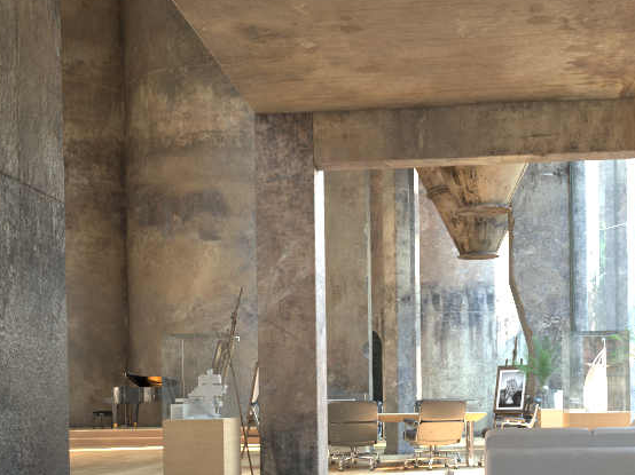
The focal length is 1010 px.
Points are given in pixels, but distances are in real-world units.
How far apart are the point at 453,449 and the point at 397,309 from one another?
2.99 meters

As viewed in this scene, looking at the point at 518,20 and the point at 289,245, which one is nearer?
the point at 518,20

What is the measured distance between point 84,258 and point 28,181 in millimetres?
22649

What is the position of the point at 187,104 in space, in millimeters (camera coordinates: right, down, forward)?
(-3097, -3101, 25247)

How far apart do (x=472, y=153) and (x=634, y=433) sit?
5.91m

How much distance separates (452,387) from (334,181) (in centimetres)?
759

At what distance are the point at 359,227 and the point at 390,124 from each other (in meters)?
7.04

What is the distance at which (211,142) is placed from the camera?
25011mm

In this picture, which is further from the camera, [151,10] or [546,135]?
[151,10]

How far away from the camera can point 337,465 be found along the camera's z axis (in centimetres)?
1350

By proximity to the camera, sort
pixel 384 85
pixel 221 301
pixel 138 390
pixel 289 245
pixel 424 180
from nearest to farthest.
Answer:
pixel 384 85, pixel 289 245, pixel 424 180, pixel 138 390, pixel 221 301

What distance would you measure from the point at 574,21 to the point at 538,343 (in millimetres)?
8220

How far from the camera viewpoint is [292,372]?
10.3 m

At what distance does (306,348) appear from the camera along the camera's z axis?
1037cm

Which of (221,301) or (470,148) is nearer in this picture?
(470,148)

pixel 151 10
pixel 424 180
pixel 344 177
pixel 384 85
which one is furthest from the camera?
pixel 151 10

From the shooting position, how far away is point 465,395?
23225 mm

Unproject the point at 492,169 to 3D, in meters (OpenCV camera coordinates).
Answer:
(2.49, -0.94, 14.65)

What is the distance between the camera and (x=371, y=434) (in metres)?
12.3

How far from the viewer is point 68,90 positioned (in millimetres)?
26264

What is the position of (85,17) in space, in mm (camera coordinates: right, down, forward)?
(-5770, -5368, 26836)

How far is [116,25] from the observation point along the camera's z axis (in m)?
27.5

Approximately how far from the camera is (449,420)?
12228 mm
